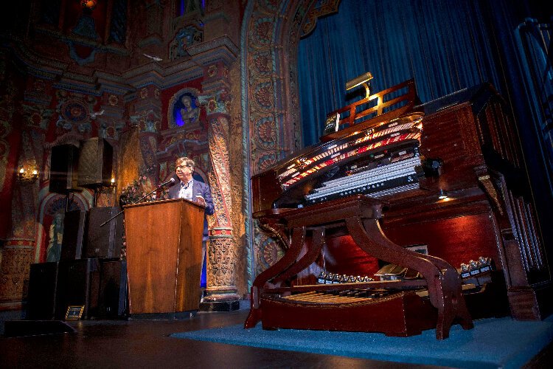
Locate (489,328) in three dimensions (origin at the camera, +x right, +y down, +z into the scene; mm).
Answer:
(921, 619, 1513)

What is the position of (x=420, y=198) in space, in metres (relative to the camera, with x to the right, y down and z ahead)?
(0.75, 0.07, 1.81)

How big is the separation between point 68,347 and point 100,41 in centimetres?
655

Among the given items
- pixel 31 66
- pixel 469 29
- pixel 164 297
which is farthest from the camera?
pixel 31 66

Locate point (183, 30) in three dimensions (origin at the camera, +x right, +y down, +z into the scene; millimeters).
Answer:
(-1593, -2646, 6035)

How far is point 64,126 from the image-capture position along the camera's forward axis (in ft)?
20.3

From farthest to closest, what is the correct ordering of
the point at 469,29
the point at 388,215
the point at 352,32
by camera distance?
the point at 352,32 > the point at 469,29 > the point at 388,215

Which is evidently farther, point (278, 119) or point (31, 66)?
point (31, 66)

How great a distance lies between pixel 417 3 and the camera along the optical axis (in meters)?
4.35

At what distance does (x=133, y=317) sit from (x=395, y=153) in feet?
8.07

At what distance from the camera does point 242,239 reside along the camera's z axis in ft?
15.3

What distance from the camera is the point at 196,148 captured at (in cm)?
564

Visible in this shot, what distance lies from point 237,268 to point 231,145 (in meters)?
1.70

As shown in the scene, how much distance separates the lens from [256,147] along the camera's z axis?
15.7 feet

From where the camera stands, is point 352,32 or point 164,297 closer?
point 164,297

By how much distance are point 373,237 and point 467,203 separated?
89 centimetres

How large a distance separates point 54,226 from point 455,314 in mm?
6372

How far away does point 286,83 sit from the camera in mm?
4988

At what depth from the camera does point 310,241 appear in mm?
2627

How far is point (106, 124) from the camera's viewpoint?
6.38 meters

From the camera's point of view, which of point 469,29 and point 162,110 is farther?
point 162,110

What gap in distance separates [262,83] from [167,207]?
282 cm

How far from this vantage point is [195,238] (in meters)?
3.04
